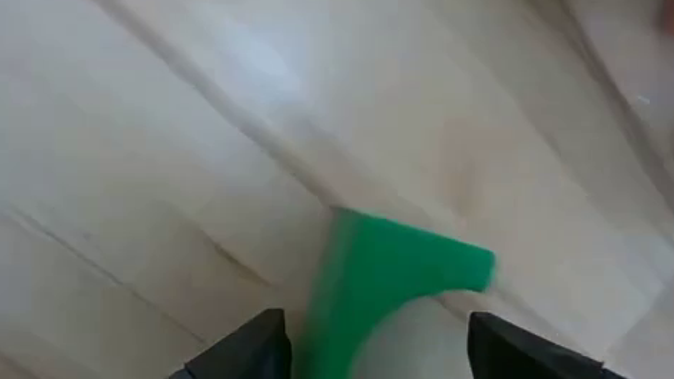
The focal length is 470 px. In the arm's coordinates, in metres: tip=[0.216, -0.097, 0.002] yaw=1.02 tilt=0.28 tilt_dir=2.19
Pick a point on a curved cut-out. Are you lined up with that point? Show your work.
Curved cut-out: at (394, 263)
Spot straight below the gripper: (375, 318)
Offset right in the picture ≈ -0.003 m
Offset up in the picture ≈ 0.018 m
Picture right, in the arm's axes = (cos(yaw), sin(yaw)) = (cos(1.02), sin(1.02)) = (0.523, 0.852)
Picture up, in the arm's axes = (-sin(yaw), cos(yaw)) = (-0.852, 0.523)
Move = offset right × picture right + offset up × picture up = -0.003 × (0.523, 0.852) + 0.018 × (-0.852, 0.523) = (-0.017, 0.007) m
New position = tip + move = (0.216, -0.097) + (-0.017, 0.007) = (0.199, -0.090) m
Distance to move = √((-0.017)² + 0.007²) = 0.018 m
Lined up (within 0.02 m)? 0.018 < 0.02, so yes
